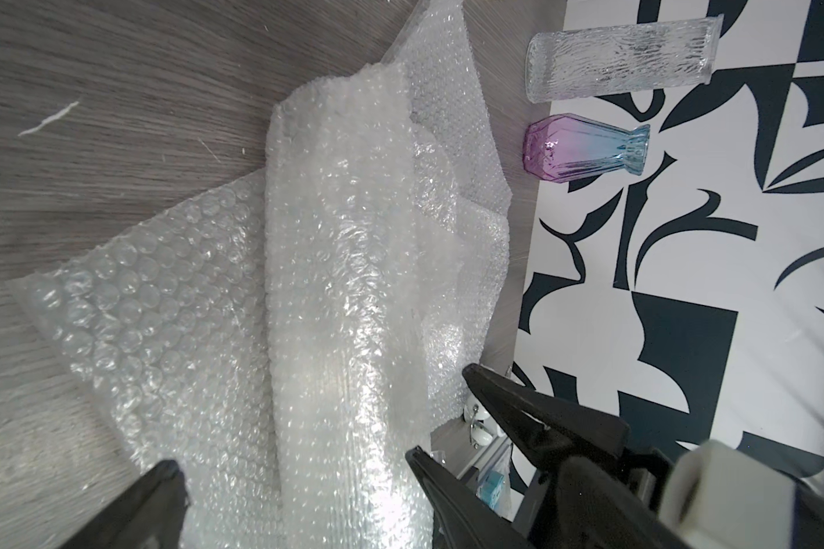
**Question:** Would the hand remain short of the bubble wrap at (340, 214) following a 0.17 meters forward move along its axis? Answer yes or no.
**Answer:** no

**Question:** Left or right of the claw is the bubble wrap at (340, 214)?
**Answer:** left

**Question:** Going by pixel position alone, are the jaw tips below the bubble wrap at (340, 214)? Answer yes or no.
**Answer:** yes

